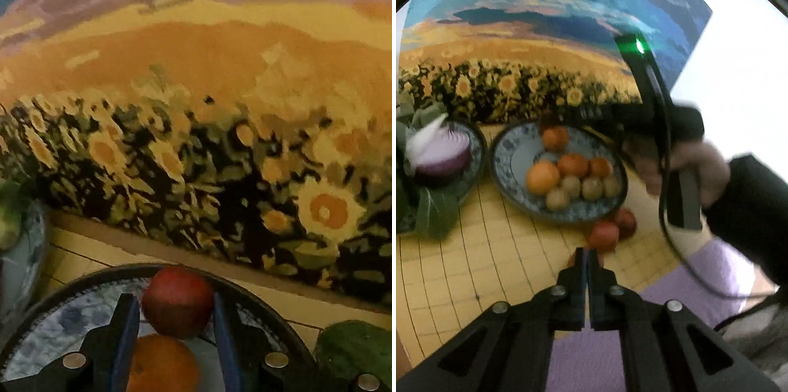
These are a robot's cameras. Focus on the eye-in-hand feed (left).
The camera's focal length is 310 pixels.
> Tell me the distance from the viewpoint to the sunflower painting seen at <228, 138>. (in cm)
approx. 11.6cm
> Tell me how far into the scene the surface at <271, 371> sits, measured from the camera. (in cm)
approx. 6.8cm
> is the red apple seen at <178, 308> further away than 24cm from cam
no
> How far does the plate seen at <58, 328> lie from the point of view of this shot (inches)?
approx. 5.7in
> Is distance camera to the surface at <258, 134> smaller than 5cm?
no
